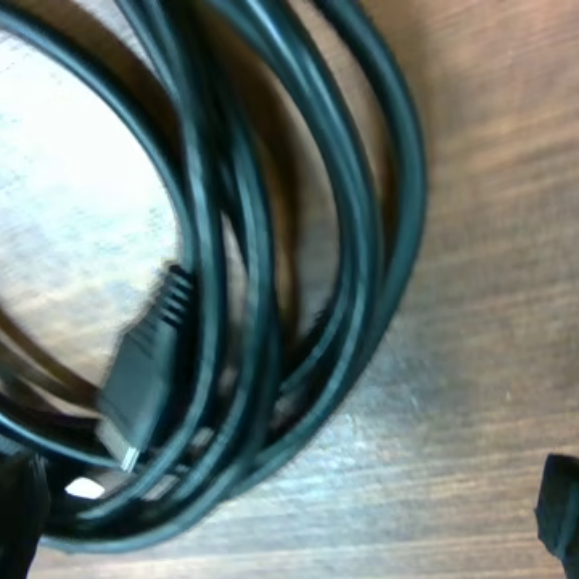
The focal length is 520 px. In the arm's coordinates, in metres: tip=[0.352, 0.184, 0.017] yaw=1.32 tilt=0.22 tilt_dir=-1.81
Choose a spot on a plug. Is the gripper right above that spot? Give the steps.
Plug: pixel (147, 372)
Going straight down, the gripper lands at: (319, 415)
Error right in the image ~ -0.036 m
Error up in the image ~ 0.008 m
Image right, in the arm's axes = (cos(yaw), sin(yaw)) = (cos(1.32), sin(1.32)) = (0.248, 0.969)
Image up, in the arm's axes = (-sin(yaw), cos(yaw)) = (-0.969, 0.248)
Move = error right * image right + error up * image up = -0.036 * (0.248, 0.969) + 0.008 * (-0.969, 0.248) = (-0.017, -0.033) m
New position = tip + move = (0.352, 0.184) + (-0.017, -0.033) = (0.335, 0.151) m
Length of the move = sqrt((-0.017)**2 + (-0.033)**2) = 0.037 m
Lined up (within 0.02 m)? 0.037 >= 0.02, so no
